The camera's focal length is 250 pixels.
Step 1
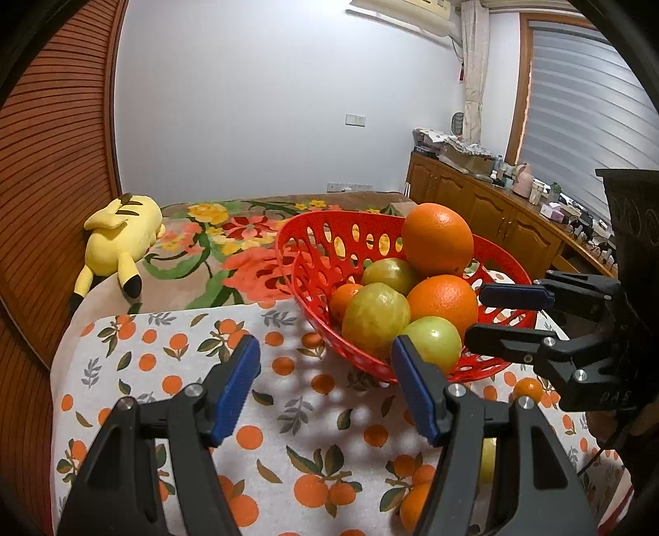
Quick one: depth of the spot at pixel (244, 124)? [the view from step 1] ~156 centimetres.
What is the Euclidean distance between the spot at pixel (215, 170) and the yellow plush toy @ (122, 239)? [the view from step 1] ~135 centimetres.
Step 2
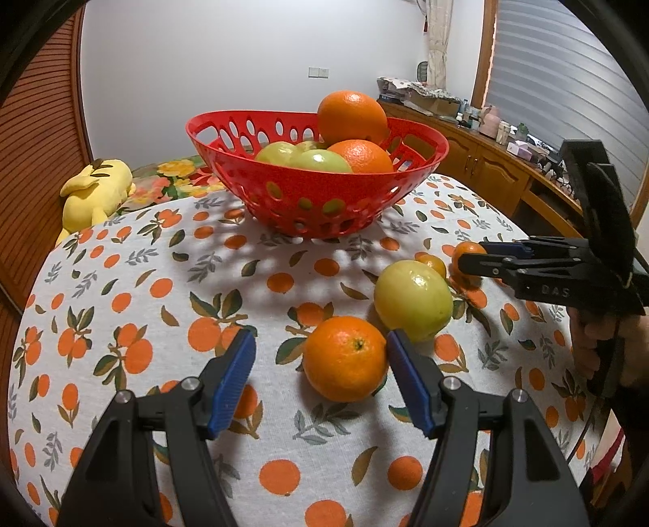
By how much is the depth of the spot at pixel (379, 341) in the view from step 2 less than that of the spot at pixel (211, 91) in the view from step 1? 120 centimetres.
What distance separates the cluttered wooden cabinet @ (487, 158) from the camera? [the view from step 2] ~113 centimetres.
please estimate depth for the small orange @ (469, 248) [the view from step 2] ~20 centimetres.
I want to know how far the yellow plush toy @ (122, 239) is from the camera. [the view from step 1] ~57 centimetres.
